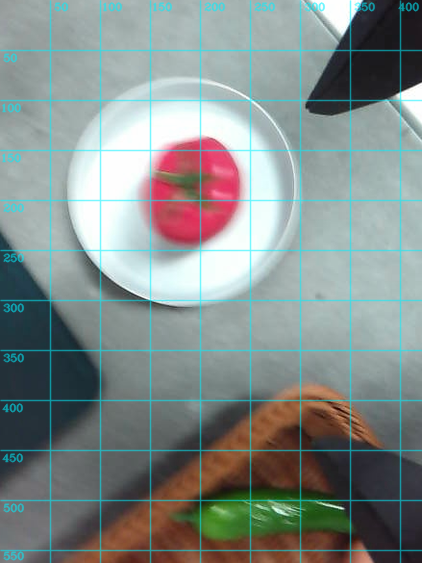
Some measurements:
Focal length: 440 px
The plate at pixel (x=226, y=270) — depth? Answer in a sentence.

It's roughly 367 millimeters from the lens.

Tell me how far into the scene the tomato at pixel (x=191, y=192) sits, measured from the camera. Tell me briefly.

Maybe 318 millimeters.

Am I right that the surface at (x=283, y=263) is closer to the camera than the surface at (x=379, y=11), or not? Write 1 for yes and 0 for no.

0

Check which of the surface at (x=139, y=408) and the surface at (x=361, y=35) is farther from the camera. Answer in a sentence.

That would be the surface at (x=139, y=408).

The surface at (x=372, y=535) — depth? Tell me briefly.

88 millimeters, roughly.

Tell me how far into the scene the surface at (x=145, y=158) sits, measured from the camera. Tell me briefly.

Around 373 millimeters.

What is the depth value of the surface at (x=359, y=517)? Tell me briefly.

94 millimeters.

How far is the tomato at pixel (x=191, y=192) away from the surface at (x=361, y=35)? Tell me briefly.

Somewhere around 234 millimeters.

